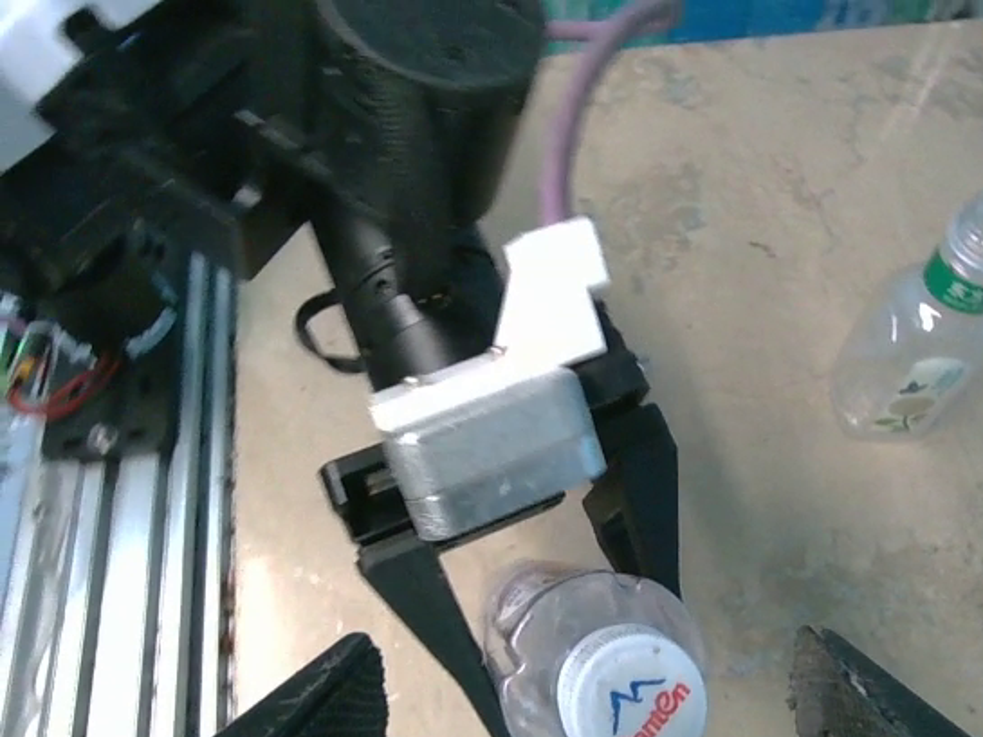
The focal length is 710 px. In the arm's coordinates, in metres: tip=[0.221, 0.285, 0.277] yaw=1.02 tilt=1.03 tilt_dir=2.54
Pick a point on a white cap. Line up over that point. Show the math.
White cap: at (632, 689)
Where the gripper would land: (568, 735)
Error right in the picture ≈ 0.013 m
Error up in the picture ≈ 0.009 m
Picture right, in the arm's axes = (cos(yaw), sin(yaw)) = (cos(1.02), sin(1.02)) = (0.523, 0.852)
Picture up, in the arm's axes = (-sin(yaw), cos(yaw)) = (-0.852, 0.523)
Move = error right × picture right + error up × picture up = 0.013 × (0.523, 0.852) + 0.009 × (-0.852, 0.523) = (-0.001, 0.016) m
Target = tip + move = (0.221, 0.285) + (-0.001, 0.016) = (0.220, 0.301) m
Distance to move = √((-0.001)² + 0.016²) = 0.016 m
Lined up before moving (within 0.02 m)? 0.016 < 0.02, so yes
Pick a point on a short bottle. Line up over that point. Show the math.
Short bottle: at (920, 346)
Where the gripper would land: (568, 735)
Error right in the picture ≈ 0.185 m
Error up in the picture ≈ 0.201 m
Picture right, in the arm's axes = (cos(yaw), sin(yaw)) = (cos(1.02), sin(1.02)) = (0.523, 0.852)
Picture up, in the arm's axes = (-sin(yaw), cos(yaw)) = (-0.852, 0.523)
Move = error right × picture right + error up × picture up = 0.185 × (0.523, 0.852) + 0.201 × (-0.852, 0.523) = (-0.074, 0.263) m
Target = tip + move = (0.221, 0.285) + (-0.074, 0.263) = (0.147, 0.548) m
Distance to move = √((-0.074)² + 0.263²) = 0.273 m
Lined up before moving (within 0.02 m)? 0.273 ≥ 0.02, so no
